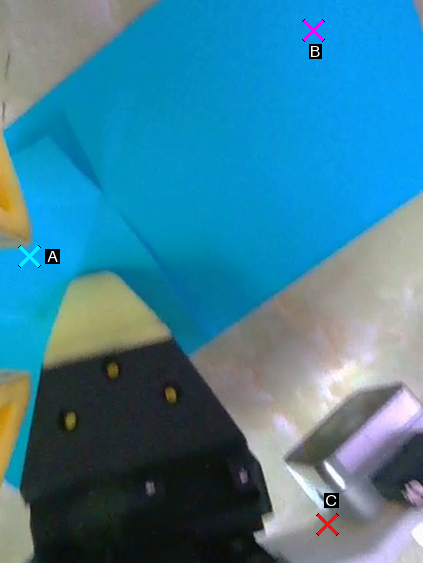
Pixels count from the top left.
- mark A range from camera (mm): 163
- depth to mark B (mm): 151
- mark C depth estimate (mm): 162
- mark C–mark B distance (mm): 150
